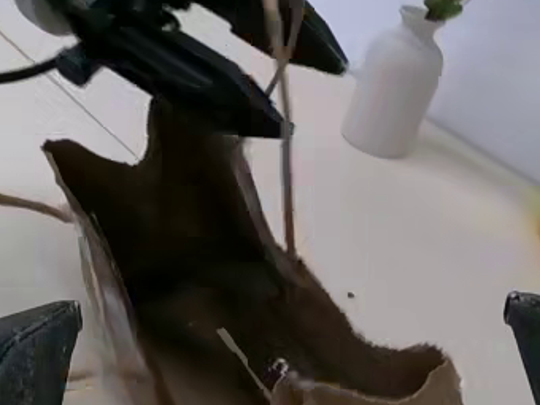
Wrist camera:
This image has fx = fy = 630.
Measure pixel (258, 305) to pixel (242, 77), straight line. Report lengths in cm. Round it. The distance is about 16 centimetres.
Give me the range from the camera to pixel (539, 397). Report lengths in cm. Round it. 9 centimetres, roughly.
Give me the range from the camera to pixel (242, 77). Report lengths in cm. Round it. 23 centimetres.
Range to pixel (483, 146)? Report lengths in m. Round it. Close to 0.75 metres.
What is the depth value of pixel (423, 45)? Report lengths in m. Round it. Pixel (423, 45) sits about 0.63 metres away.
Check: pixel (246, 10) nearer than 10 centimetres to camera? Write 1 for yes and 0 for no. 0
